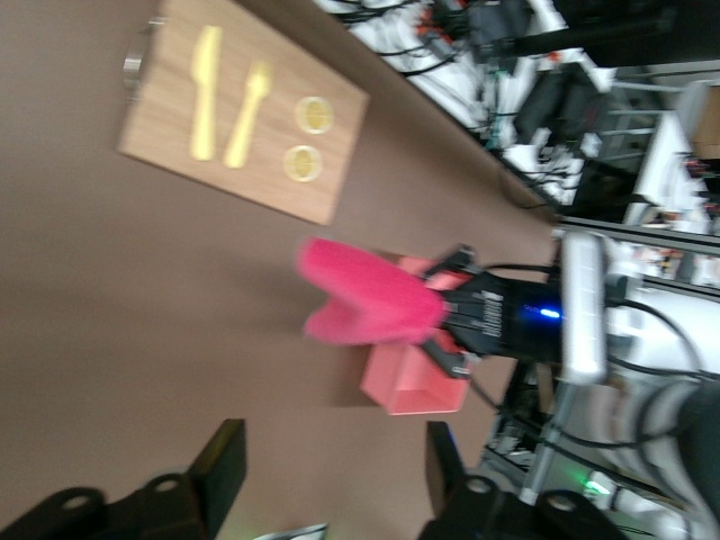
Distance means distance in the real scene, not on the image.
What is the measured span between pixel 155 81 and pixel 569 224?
1.263 m

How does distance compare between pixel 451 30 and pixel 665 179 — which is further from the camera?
pixel 665 179

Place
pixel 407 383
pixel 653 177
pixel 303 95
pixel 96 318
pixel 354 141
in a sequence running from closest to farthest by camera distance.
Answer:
1. pixel 96 318
2. pixel 303 95
3. pixel 354 141
4. pixel 407 383
5. pixel 653 177

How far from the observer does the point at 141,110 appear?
0.550 metres

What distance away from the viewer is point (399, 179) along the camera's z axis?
88.6 cm

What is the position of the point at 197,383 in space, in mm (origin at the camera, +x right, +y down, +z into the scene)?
(-265, 172, 692)

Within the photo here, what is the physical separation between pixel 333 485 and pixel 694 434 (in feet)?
2.609

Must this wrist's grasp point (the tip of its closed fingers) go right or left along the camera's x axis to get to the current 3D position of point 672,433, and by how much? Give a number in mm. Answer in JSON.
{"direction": "right", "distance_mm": 245}

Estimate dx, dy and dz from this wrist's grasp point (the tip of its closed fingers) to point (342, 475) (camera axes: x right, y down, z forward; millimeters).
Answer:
(-37, 386, 808)

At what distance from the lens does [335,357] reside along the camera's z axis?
2.880 feet

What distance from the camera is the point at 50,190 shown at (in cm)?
51.1

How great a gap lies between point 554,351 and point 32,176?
0.581 metres

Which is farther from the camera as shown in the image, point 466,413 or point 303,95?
point 466,413

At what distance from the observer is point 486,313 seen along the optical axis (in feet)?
1.183

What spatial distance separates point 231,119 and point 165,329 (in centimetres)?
31.9

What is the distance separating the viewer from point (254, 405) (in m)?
0.774

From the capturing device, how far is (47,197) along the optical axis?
511 mm

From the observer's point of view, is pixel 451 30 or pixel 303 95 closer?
pixel 303 95

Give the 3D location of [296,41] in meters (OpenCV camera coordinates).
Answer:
(-0.105, -0.364, 0.674)

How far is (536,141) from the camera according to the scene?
119.5 cm

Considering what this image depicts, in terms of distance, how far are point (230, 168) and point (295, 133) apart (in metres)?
0.125

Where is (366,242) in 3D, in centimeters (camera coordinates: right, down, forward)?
(0.5, -6.4, 86.3)

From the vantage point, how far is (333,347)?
866 mm

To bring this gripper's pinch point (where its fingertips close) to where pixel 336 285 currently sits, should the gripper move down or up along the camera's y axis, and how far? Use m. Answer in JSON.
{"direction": "up", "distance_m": 0.055}

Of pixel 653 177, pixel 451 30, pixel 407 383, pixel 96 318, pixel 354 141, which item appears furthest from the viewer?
pixel 653 177

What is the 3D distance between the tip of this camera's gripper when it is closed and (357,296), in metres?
0.160

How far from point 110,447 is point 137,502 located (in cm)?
63.2
